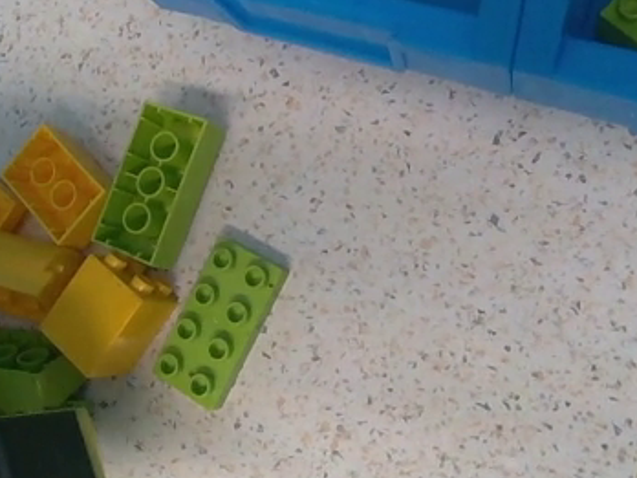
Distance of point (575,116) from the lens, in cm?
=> 27 centimetres.
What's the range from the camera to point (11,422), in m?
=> 0.22 metres.
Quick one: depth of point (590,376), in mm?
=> 260 millimetres.
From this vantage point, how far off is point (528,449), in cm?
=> 26 centimetres.
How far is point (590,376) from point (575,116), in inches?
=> 4 inches.
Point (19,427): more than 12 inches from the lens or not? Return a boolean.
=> False
